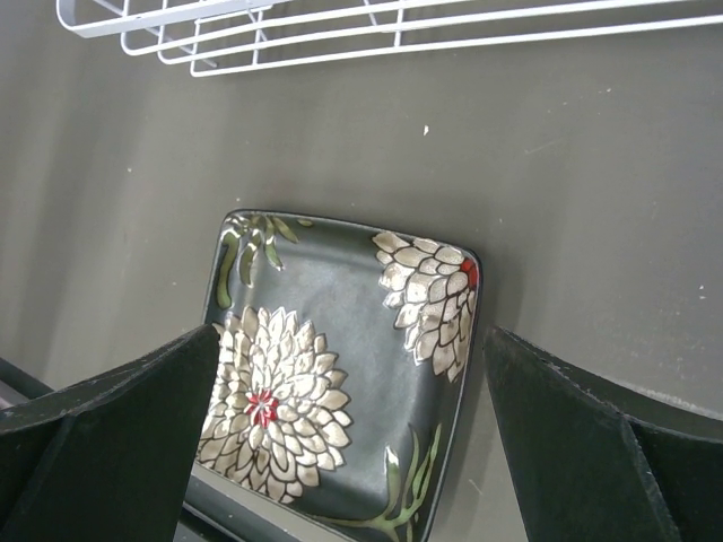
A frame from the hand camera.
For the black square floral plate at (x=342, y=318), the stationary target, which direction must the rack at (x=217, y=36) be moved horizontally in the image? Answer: right
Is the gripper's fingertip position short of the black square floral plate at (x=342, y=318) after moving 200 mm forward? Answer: no
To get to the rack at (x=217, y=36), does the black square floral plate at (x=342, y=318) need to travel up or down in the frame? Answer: up
